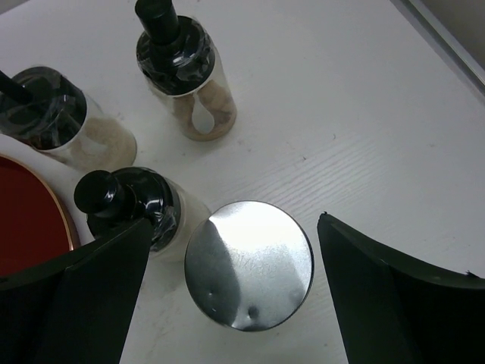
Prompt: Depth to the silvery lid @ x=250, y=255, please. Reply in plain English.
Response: The depth of the silvery lid @ x=250, y=255 is 131 mm.

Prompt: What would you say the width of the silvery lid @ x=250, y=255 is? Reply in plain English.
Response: The true width of the silvery lid @ x=250, y=255 is 56 mm.

